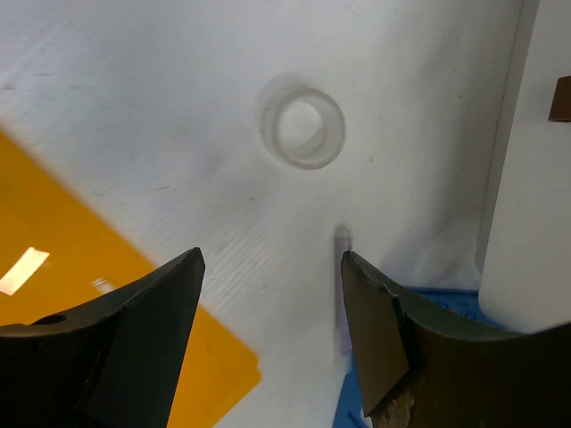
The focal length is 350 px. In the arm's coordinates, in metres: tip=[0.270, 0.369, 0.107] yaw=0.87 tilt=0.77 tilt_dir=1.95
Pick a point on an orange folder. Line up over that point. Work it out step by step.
Orange folder: at (90, 260)
Where the gripper would land: (220, 217)
Gap right in the picture: about -0.077 m
Gap up in the picture: about -0.019 m
Picture right, in the arm's axes = (cos(yaw), sin(yaw)) = (cos(0.87), sin(0.87)) = (0.645, 0.764)
Picture up, in the arm's axes = (-sin(yaw), cos(yaw)) = (-0.764, 0.645)
Move = gap right * picture right + gap up * picture up = -0.077 * (0.645, 0.764) + (-0.019) * (-0.764, 0.645) = (-0.035, -0.071) m
Target = tip + move = (0.270, 0.369) + (-0.035, -0.071) = (0.235, 0.298) m
Length of the move = sqrt((-0.035)^2 + (-0.071)^2) = 0.079 m
Lined up already (within 0.02 m)? 0.079 >= 0.02, so no
